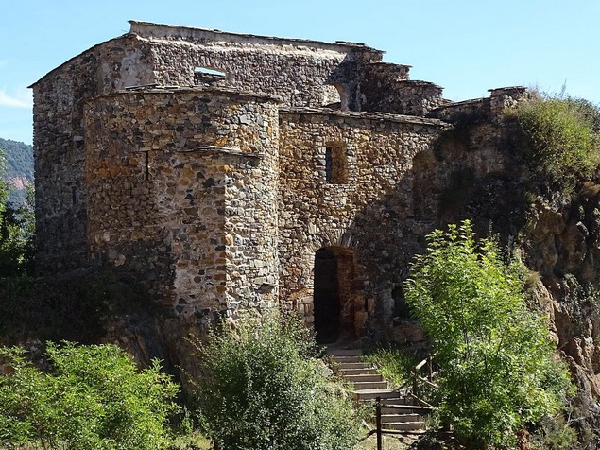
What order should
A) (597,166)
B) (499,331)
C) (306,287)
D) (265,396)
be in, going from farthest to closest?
(597,166) → (306,287) → (499,331) → (265,396)

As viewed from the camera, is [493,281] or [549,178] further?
[549,178]

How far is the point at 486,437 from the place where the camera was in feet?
56.7

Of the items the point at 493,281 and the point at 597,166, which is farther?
the point at 597,166

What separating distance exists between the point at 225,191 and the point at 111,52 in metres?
6.36

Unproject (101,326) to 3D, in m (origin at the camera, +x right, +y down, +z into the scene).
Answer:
(-4.23, 2.17, 18.83)

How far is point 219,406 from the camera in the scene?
613 inches

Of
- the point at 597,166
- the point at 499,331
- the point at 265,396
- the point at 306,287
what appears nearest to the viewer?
the point at 265,396

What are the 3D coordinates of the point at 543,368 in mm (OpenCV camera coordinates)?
(5390, 3165, 19327)

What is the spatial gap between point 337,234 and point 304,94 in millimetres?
5765

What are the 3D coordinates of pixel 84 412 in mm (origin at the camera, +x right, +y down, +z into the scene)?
(-3271, 2849, 13413)

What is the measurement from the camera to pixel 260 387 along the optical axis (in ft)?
50.9

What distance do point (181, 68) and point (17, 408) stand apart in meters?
12.6

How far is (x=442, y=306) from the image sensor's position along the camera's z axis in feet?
60.9

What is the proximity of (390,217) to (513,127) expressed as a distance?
4.63 m

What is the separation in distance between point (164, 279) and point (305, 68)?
10065 mm

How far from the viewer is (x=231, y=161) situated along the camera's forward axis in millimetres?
19177

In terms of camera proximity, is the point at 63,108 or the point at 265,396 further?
the point at 63,108

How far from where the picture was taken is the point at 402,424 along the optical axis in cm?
1906

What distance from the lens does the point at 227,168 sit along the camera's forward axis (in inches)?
753

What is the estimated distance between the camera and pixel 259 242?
770 inches

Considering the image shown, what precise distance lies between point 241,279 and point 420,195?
7582 millimetres

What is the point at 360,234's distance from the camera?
23.3 meters
